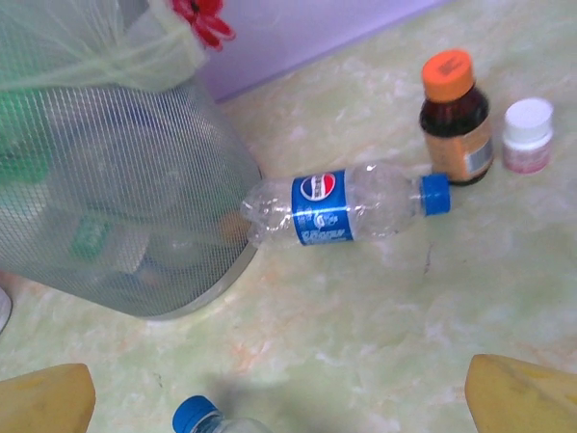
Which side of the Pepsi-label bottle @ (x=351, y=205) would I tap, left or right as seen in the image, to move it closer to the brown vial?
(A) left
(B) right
A
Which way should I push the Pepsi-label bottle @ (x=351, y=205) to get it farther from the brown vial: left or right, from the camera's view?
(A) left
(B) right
A
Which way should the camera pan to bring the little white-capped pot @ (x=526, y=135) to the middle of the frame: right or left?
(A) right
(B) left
A
